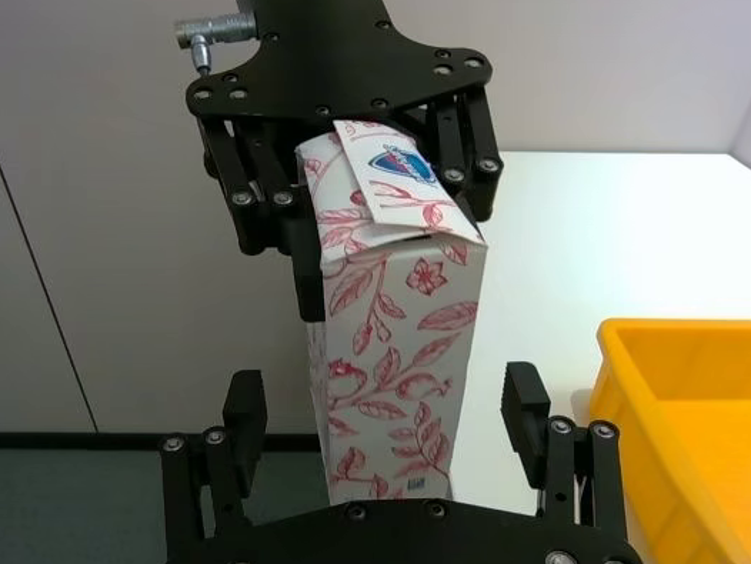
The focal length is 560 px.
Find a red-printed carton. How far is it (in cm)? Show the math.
Location: (404, 253)
Edges: (325, 313), (477, 304)
Span in the image = √((477 - 325)² + (313 - 304)²) = 152 px
Physical span ≈ 3.3 cm
Distance from the camera = focal length × physical span / span in the image = 560 × 3.3 / 152 = 12.2 cm
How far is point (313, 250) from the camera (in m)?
0.131
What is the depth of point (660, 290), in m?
0.518
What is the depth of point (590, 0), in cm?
68.0
